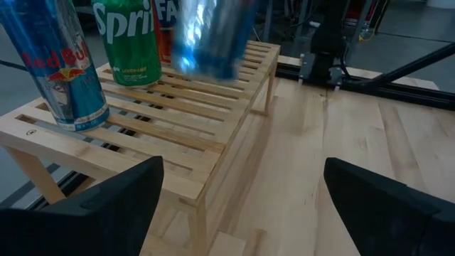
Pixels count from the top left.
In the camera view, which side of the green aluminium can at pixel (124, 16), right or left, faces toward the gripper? Right.
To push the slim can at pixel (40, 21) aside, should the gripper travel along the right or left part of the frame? Left.
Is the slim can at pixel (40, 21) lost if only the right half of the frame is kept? Yes.
